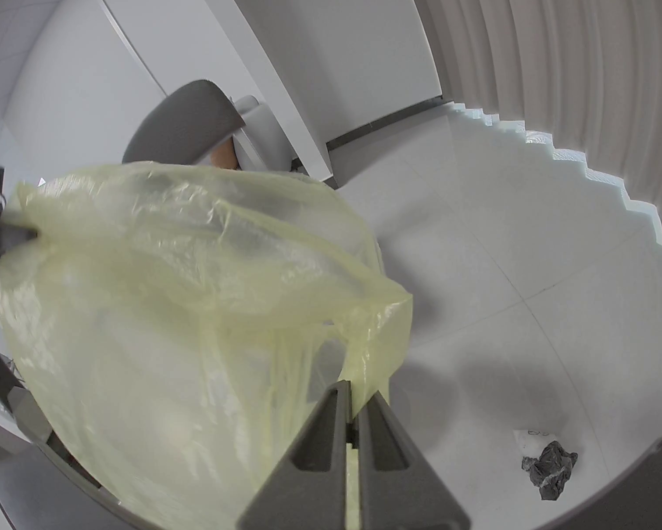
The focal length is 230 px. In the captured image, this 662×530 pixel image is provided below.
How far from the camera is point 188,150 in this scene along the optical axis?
1.835 feet

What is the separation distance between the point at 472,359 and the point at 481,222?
50.1 centimetres

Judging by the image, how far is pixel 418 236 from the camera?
0.825 metres

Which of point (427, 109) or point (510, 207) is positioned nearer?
point (510, 207)

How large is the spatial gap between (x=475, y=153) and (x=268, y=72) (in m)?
1.122

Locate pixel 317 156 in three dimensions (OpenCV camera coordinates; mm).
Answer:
(-82, -605, 1208)

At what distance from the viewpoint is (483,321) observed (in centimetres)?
52.7

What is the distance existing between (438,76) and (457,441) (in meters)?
2.271

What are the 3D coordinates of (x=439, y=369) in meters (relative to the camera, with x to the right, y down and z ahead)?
(0.275, 0.269, 0.514)

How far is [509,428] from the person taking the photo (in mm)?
346

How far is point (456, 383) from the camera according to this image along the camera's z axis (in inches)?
18.58

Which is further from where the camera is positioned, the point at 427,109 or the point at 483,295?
the point at 427,109

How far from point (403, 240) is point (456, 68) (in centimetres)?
145.2

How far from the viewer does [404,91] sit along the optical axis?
1505 millimetres

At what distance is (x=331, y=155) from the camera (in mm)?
1781

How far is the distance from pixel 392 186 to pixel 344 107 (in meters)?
0.985

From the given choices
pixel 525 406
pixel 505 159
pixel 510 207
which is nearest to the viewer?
pixel 525 406

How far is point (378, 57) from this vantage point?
1.325 meters

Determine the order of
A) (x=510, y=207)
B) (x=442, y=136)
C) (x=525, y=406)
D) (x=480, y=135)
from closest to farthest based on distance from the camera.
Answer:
1. (x=525, y=406)
2. (x=510, y=207)
3. (x=480, y=135)
4. (x=442, y=136)

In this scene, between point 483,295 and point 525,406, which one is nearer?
point 525,406

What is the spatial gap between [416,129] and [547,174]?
1030 millimetres

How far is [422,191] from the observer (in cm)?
98.4

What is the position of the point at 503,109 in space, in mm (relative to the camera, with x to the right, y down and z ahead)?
(985, -908, 941)
